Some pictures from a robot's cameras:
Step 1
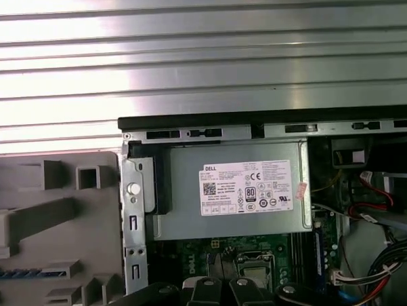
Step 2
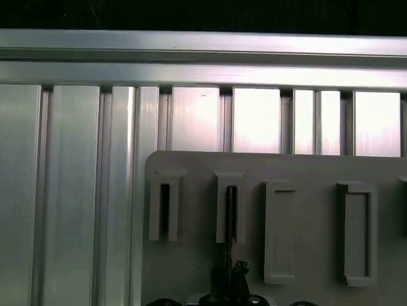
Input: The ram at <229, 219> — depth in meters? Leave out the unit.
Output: 0.140
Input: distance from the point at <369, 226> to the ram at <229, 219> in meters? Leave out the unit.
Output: 0.084
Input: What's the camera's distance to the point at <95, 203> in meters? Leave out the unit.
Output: 0.171
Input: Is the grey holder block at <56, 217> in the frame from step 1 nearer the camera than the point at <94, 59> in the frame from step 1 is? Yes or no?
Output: Yes.
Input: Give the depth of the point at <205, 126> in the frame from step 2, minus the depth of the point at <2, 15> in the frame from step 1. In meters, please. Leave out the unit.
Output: -0.213
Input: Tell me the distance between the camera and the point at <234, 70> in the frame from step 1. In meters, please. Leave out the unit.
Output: 0.390
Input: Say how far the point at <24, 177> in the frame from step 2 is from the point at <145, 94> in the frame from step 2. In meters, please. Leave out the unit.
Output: 0.095
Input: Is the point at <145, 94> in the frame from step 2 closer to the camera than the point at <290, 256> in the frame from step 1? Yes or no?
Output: Yes.
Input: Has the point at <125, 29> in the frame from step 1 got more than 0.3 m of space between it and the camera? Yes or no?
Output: Yes.
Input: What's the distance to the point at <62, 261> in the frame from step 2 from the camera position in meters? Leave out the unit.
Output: 0.169
